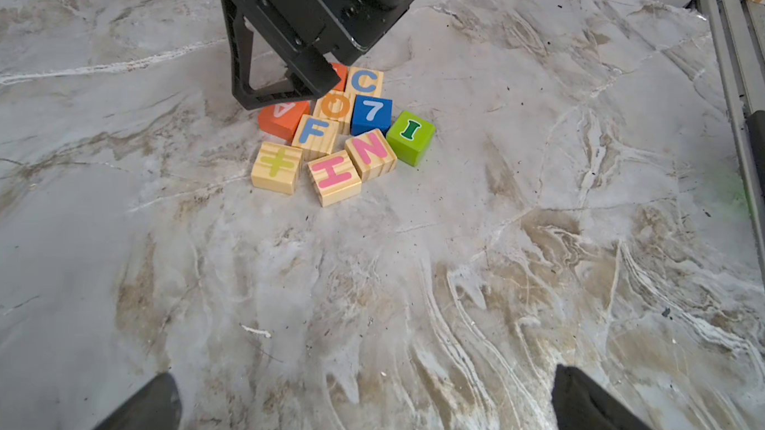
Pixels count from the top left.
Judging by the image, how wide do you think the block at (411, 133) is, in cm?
3.1 cm.
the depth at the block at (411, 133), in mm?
281 mm.
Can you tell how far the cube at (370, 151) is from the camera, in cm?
27.5 cm.
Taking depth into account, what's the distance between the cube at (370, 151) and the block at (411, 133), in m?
0.034 m.
